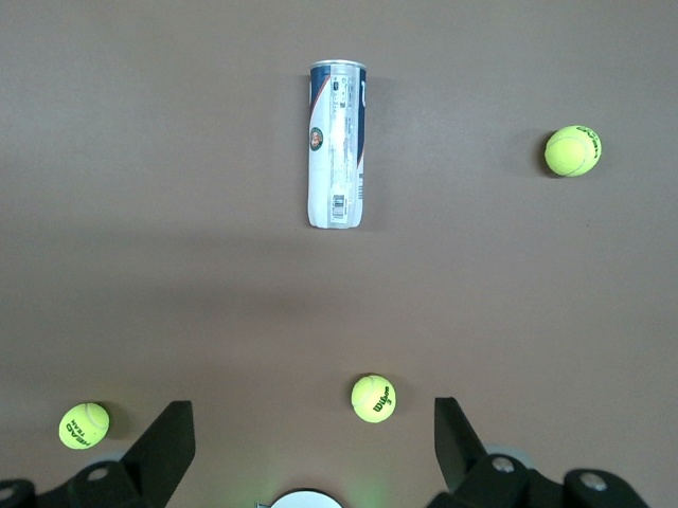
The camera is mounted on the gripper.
To be level with the can, the gripper must still advance 38 centimeters.
Before approaching the can, the arm must first move 1 centimeter right and 16 centimeters up.
